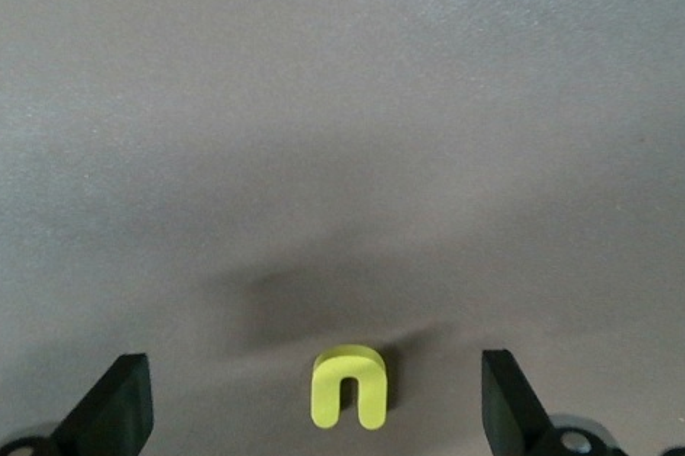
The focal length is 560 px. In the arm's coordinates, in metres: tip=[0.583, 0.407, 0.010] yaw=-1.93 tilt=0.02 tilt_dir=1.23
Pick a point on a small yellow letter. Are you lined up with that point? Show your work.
Small yellow letter: at (340, 363)
Going straight down, the gripper lands at: (320, 337)
Offset right in the image ≈ 0.006 m
Offset up in the image ≈ -0.005 m
Image right, in the arm's axes = (cos(yaw), sin(yaw)) = (cos(-1.93), sin(-1.93)) = (-0.352, -0.936)
Image up, in the arm's axes = (-sin(yaw), cos(yaw)) = (0.936, -0.352)
Move = offset right × image right + offset up × image up = 0.006 × (-0.352, -0.936) + (-0.005) × (0.936, -0.352) = (-0.007, -0.004) m
New position = tip + move = (0.583, 0.407) + (-0.007, -0.004) = (0.576, 0.403) m
Length of the move = √((-0.007)² + (-0.004)²) = 0.008 m
Lined up (within 0.02 m)? 0.008 < 0.02, so yes
